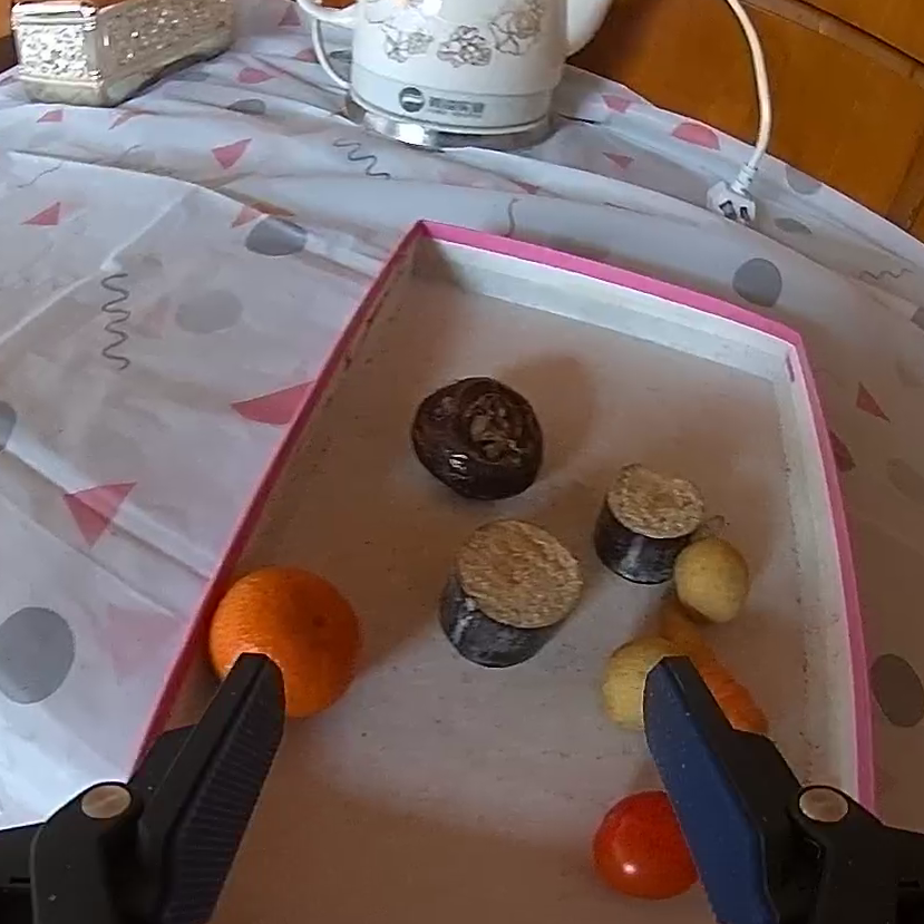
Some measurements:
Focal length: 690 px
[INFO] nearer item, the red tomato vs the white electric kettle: The red tomato
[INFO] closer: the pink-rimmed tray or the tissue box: The pink-rimmed tray
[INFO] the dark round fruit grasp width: 42 mm
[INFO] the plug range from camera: 388 mm
